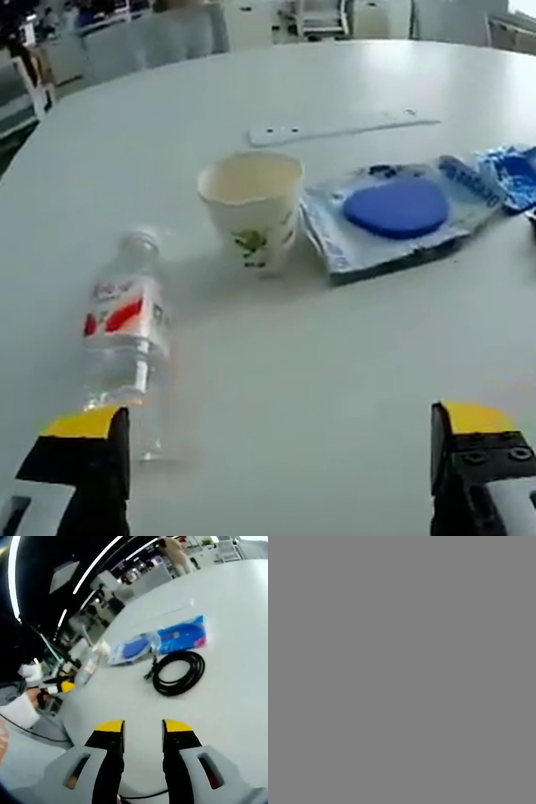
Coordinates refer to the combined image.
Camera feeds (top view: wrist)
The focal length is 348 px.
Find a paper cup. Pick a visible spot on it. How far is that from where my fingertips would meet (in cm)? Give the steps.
Where the fingertips would meet: at (273, 390), depth ≈ 12.4 cm
Paper cup: at (251, 207), depth ≈ 21.5 cm
Forward = object depth − fingertip depth = 21.5 − 12.4 = 9.1 cm
Right of the fingertips ≈ -1.6 cm
Down from the fingertips ≈ -8.1 cm
Straight-line distance = √(forward² + right² + down²) = √(9.1² + (-1.6)² + (-8.1)²) = 12.3 cm
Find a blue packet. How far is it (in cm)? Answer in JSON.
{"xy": [513, 174], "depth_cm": 33.9}
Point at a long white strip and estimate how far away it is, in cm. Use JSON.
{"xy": [333, 127], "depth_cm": 44.9}
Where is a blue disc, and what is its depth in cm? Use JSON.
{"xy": [394, 212], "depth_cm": 30.2}
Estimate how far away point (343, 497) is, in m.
0.158
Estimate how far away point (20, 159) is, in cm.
50.5
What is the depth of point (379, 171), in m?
0.356
